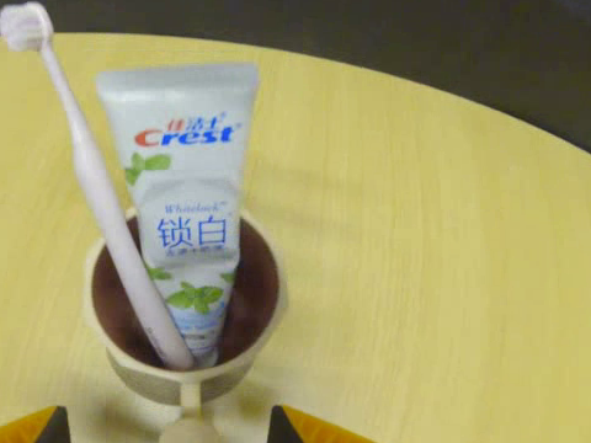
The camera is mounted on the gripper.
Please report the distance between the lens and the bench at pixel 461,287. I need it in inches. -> 14.8 inches from the camera.
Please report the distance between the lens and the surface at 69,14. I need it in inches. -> 15.7 inches from the camera.
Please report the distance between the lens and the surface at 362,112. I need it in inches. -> 18.2 inches from the camera.
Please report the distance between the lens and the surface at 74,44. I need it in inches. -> 17.4 inches from the camera.
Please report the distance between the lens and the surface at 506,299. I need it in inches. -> 14.9 inches from the camera.
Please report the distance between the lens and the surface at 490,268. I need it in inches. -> 15.5 inches from the camera.
